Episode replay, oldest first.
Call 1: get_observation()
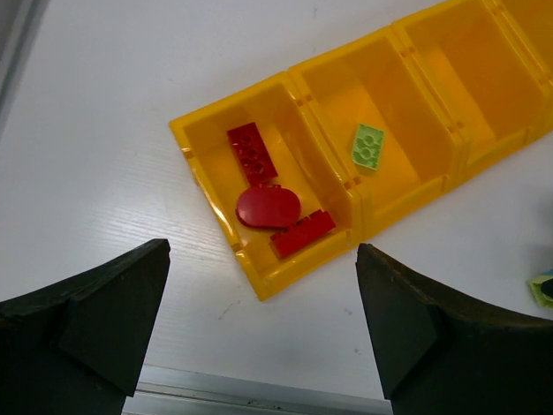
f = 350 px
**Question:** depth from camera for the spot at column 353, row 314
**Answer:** about 0.367 metres

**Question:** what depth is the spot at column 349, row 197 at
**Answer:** about 0.306 metres

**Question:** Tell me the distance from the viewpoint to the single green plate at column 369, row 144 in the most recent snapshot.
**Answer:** about 0.382 metres

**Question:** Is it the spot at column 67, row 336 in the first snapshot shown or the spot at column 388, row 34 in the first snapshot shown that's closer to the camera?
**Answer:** the spot at column 67, row 336 in the first snapshot shown

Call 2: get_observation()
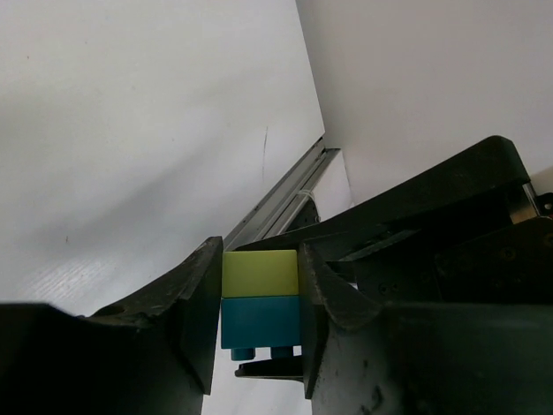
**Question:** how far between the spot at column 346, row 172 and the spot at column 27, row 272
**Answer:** about 0.662 metres

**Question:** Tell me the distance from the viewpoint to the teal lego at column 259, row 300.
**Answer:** about 0.139 metres

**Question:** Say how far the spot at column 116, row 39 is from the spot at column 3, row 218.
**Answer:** about 0.180 metres

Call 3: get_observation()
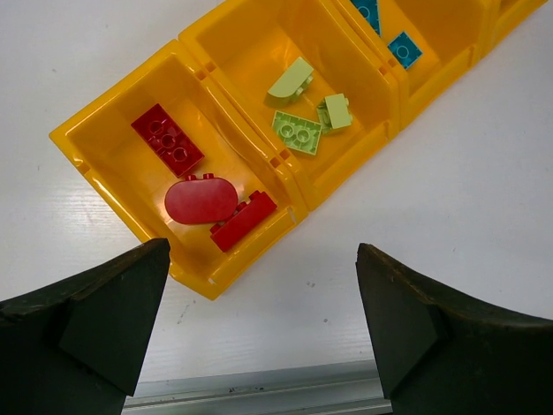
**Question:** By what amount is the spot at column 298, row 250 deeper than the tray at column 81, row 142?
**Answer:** about 0.092 metres

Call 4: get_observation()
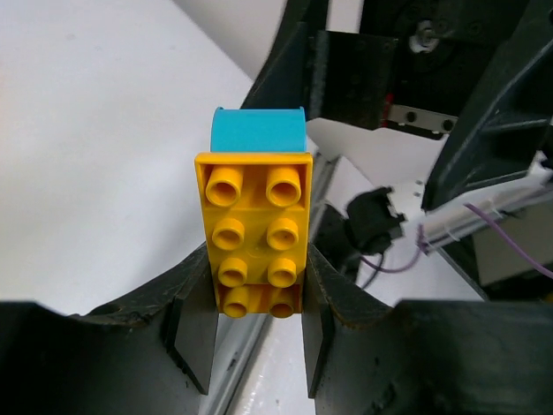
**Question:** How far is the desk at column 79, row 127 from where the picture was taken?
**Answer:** about 0.422 metres

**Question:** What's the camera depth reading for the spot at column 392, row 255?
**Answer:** about 0.732 metres

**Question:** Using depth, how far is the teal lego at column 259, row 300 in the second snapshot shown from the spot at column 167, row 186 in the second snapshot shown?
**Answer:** about 0.248 metres

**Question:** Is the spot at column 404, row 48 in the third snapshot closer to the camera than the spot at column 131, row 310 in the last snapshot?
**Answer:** no

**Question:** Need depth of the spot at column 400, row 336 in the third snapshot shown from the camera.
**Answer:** about 0.097 metres

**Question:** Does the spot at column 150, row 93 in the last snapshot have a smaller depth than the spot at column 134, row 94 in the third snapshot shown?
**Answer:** no

